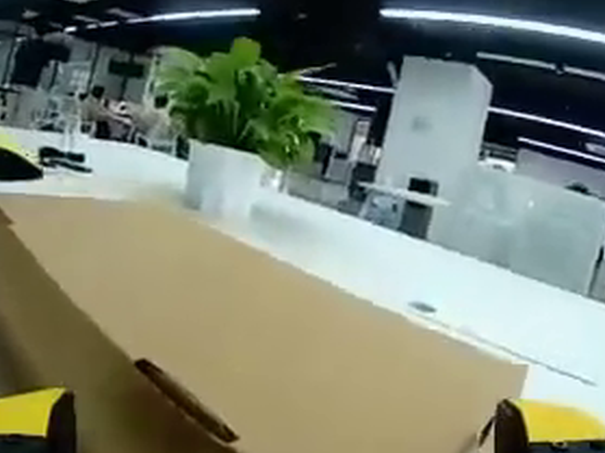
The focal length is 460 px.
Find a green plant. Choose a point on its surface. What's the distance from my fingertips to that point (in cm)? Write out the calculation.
Where the fingertips would meet: at (305, 384), depth ≈ 12.8 cm
Green plant: at (230, 102), depth ≈ 77.7 cm
Ahead = object depth − fingertip depth = 77.7 − 12.8 = 64.9 cm
Right of the fingertips ≈ -7.5 cm
Down from the fingertips ≈ -22.1 cm
Straight-line distance = √(ahead² + right² + down²) = √(64.9² + (-7.5)² + (-22.1)²) = 69.0 cm
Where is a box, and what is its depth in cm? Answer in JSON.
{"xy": [285, 438], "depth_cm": 10.1}
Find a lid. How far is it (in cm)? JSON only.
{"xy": [337, 395], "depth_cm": 12.9}
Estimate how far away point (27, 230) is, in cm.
20.8
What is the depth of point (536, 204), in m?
1.054
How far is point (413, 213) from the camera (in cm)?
430.0
